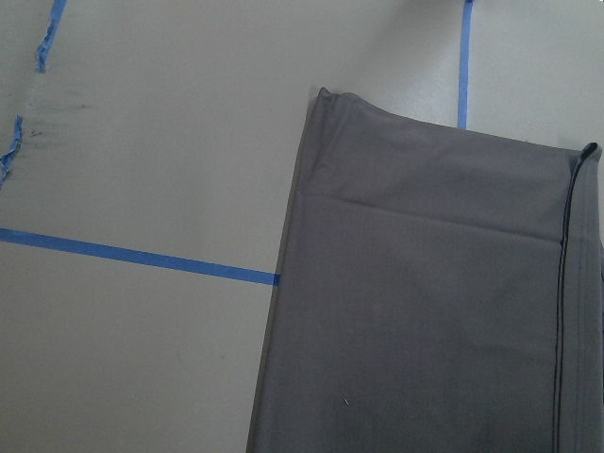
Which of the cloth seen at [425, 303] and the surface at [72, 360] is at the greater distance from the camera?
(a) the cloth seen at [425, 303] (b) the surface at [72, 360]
(a) the cloth seen at [425, 303]

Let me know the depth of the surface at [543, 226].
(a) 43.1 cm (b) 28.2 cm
(a) 43.1 cm

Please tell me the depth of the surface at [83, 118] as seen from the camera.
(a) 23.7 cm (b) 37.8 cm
(b) 37.8 cm

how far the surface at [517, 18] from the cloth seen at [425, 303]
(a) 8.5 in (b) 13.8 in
(b) 13.8 in

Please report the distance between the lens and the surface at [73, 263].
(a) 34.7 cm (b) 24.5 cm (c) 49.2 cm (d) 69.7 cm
(a) 34.7 cm

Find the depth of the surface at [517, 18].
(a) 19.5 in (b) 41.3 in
(a) 19.5 in

